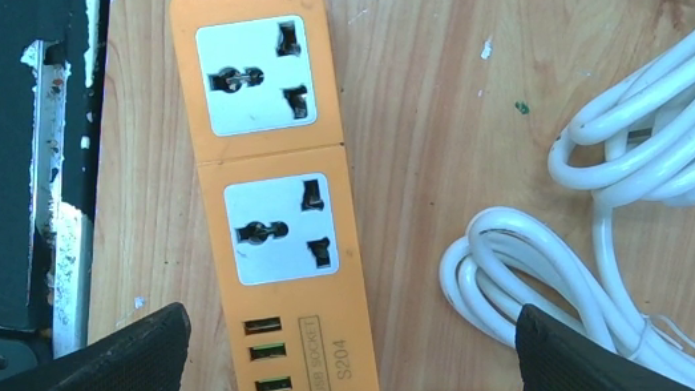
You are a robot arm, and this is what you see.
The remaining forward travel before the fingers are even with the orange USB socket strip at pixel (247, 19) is 8.5cm.
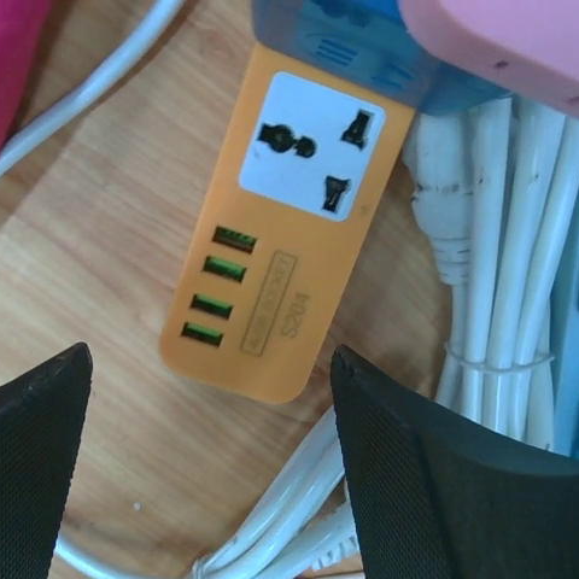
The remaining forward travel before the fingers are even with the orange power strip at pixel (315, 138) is 4.6cm.
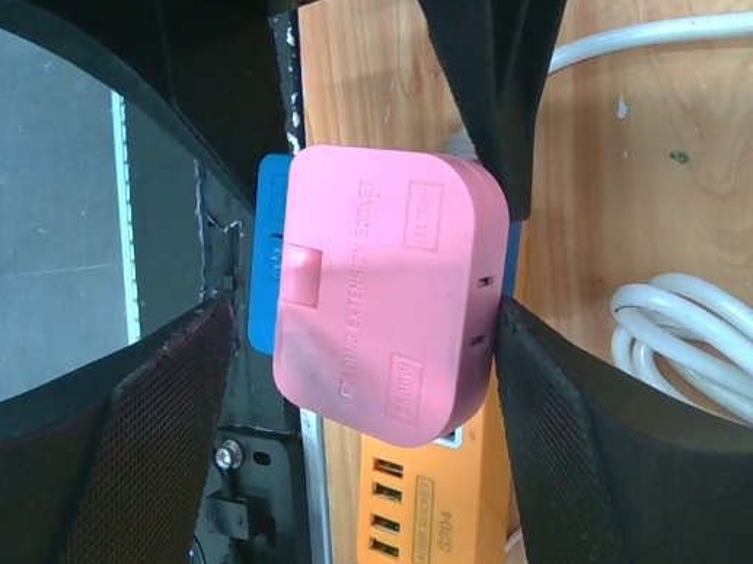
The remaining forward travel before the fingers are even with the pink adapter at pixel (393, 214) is 0.9cm.
